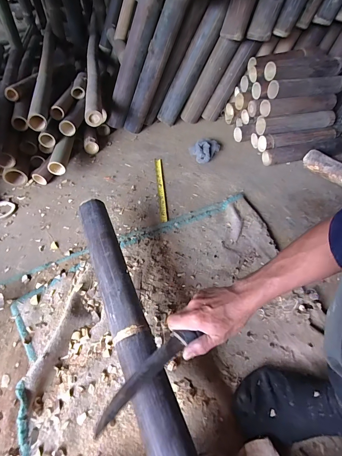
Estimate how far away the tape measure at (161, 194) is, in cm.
90.4
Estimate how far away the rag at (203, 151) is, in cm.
99.5
